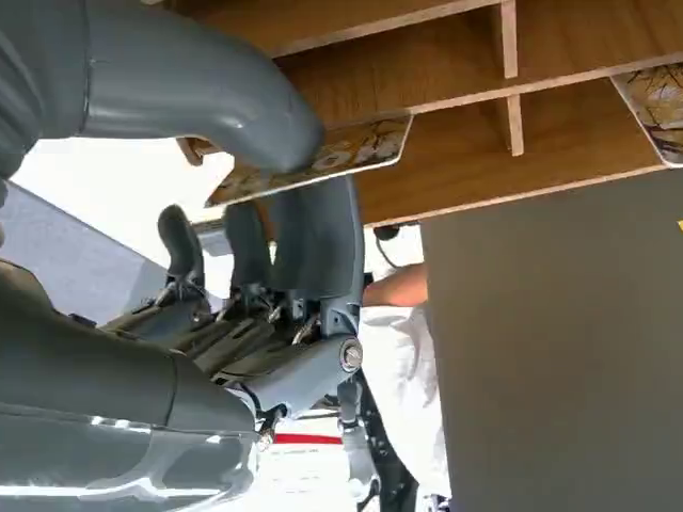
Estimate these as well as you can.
The picture puts point (567, 70) at a depth of 134 mm.
Along the camera's viewing axis, point (380, 76) is 149 mm out.
Along the camera's viewing axis, point (577, 299) is 256 mm out.
A string stretched from point (567, 70) to point (528, 382) would measure 160 mm.
